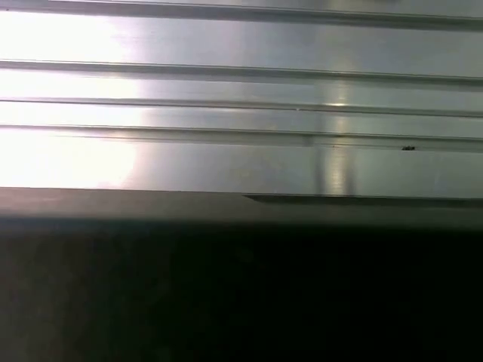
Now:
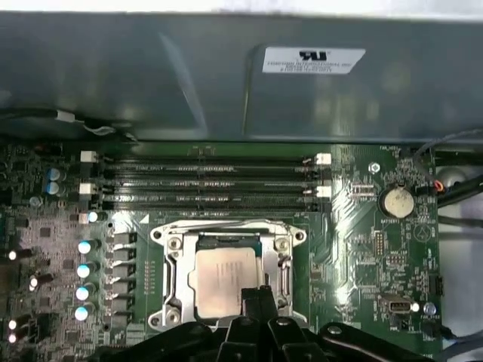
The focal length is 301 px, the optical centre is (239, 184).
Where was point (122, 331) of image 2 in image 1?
out of view
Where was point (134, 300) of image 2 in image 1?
out of view
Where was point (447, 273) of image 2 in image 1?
out of view
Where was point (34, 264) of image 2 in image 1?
out of view
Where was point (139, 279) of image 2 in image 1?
out of view
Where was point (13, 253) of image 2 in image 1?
out of view
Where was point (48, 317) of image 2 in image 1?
out of view
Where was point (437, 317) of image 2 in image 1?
out of view
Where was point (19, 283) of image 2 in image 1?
out of view
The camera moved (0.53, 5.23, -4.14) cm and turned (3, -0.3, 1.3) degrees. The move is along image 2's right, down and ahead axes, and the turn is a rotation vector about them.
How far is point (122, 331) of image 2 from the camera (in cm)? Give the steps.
Same point in image 1: out of view, so can't triangulate
Depth ≈ 19.2 cm
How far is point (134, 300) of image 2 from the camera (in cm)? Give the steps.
Same point in image 1: out of view, so can't triangulate
Depth ≈ 19.4 cm
